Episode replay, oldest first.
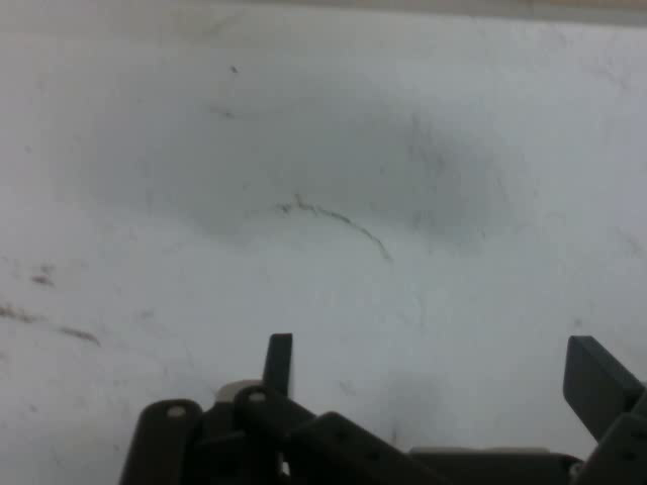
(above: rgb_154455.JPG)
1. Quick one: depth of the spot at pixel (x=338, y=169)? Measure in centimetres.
25.1
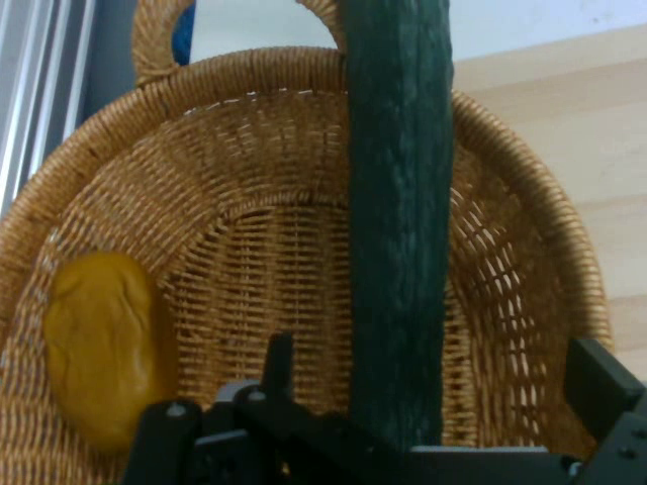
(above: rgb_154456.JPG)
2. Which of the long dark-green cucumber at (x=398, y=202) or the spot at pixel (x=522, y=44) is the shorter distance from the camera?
long dark-green cucumber at (x=398, y=202)
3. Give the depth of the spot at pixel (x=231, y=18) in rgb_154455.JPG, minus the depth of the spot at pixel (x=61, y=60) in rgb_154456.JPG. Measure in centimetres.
-20.8
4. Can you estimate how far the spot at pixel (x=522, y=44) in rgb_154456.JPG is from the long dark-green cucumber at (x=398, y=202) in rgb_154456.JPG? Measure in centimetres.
17.9
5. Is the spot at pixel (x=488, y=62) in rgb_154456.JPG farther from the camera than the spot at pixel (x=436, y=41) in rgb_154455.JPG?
Yes
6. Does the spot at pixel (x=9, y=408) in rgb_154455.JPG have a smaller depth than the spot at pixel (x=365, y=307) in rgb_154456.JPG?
No
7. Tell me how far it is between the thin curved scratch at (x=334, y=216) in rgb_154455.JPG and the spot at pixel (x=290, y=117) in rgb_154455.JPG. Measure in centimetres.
4.4
